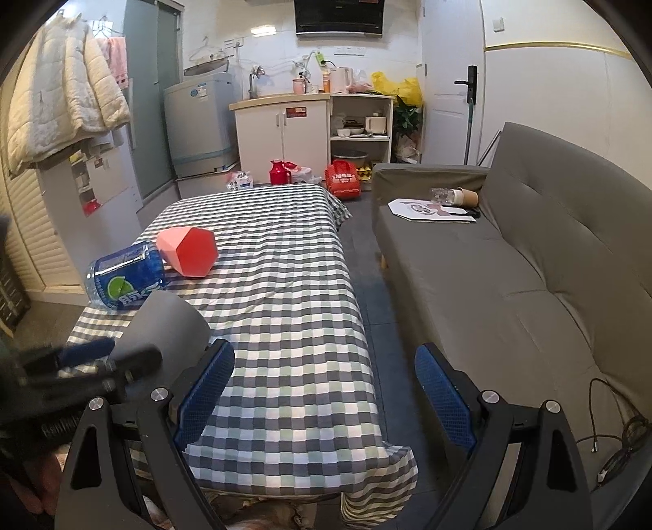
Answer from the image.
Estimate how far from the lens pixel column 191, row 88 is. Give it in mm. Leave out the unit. 1273
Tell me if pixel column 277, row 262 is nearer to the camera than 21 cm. no
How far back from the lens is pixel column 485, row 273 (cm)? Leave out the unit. 62.3
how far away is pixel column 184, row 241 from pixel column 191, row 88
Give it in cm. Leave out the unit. 185.1
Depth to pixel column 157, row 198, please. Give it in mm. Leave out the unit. 1531
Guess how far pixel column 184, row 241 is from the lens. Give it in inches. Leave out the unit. 10.6
